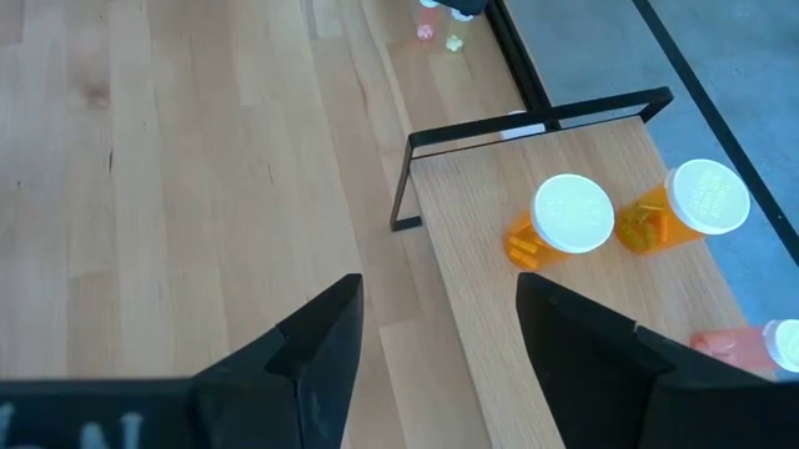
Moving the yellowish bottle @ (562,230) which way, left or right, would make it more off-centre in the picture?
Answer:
Right
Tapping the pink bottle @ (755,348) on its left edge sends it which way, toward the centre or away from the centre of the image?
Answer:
Away from the centre
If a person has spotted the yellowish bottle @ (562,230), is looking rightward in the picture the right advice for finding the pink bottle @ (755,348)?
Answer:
Yes
